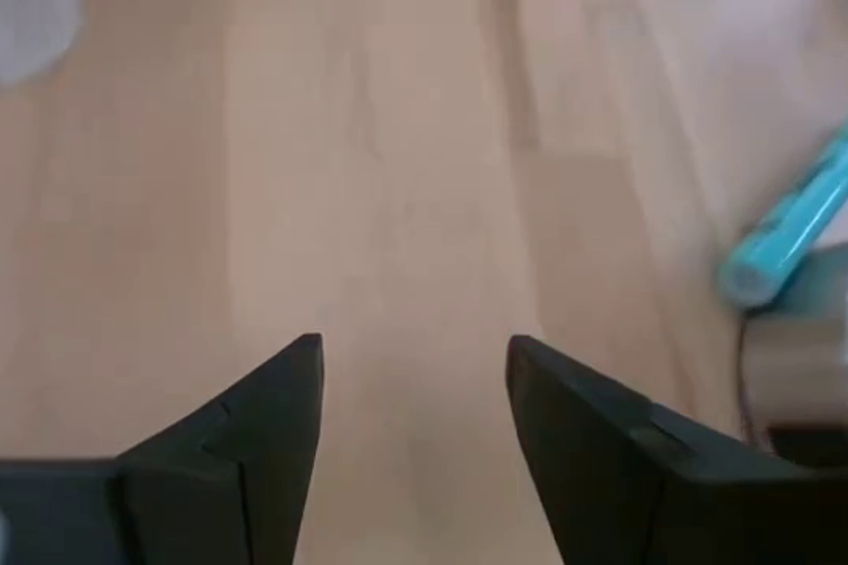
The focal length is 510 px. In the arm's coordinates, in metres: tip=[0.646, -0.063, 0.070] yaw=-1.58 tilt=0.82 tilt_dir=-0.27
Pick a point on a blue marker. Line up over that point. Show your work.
Blue marker: at (765, 258)
Where the gripper would land: (365, 403)
Offset right in the picture ≈ 0.141 m
Offset up in the picture ≈ 0.054 m
Picture right, in the arm's axes = (cos(yaw), sin(yaw)) = (cos(-1.58), sin(-1.58)) = (-0.009, -1.000)
Picture up, in the arm's axes = (-sin(yaw), cos(yaw)) = (1.000, -0.009)
Move = offset right * picture right + offset up * picture up = 0.141 * (-0.009, -1.000) + 0.054 * (1.000, -0.009) = (0.053, -0.141) m
New position = tip + move = (0.646, -0.063) + (0.053, -0.141) = (0.699, -0.204) m
Length of the move = sqrt(0.053^2 + (-0.141)^2) = 0.151 m
Lined up before moving (within 0.02 m)? 0.151 >= 0.02, so no
